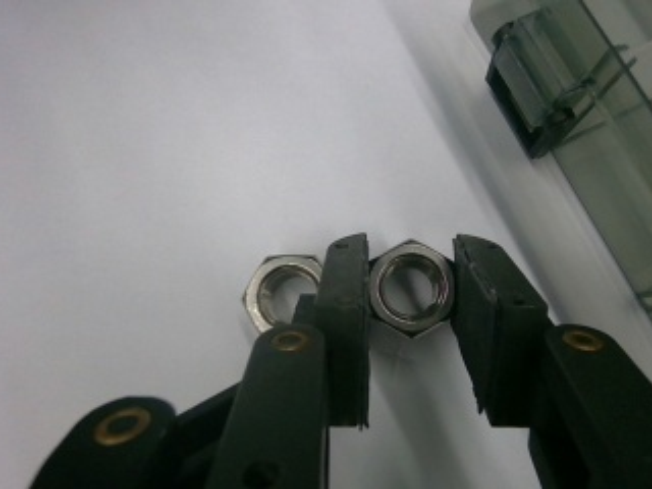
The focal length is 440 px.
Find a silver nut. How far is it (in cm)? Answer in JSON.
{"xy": [412, 255], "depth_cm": 9.4}
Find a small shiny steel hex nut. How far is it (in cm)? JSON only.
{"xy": [284, 267], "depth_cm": 9.5}
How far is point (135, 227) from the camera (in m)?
0.12
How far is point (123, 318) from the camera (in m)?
0.12
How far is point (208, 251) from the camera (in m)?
0.12
